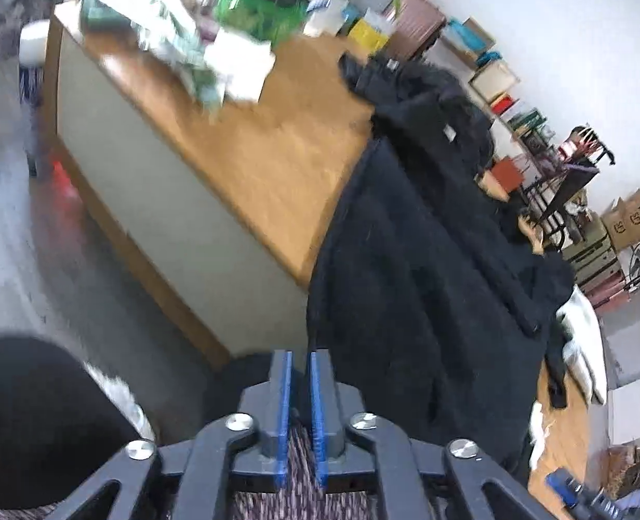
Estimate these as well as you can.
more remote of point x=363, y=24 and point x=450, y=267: point x=363, y=24
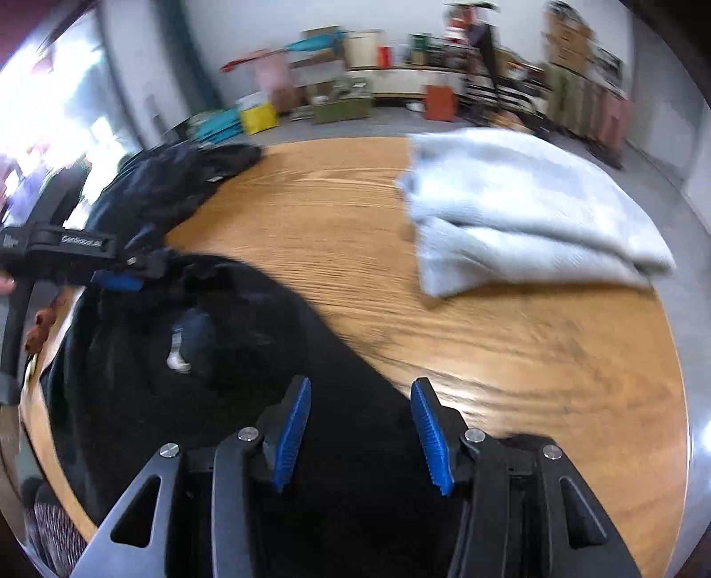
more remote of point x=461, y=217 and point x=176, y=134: point x=176, y=134
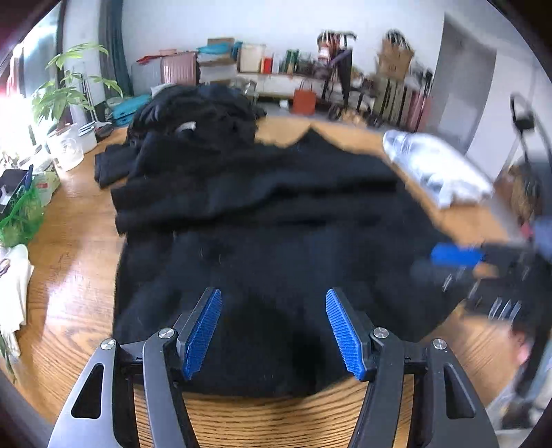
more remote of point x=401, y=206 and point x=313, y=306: point x=401, y=206
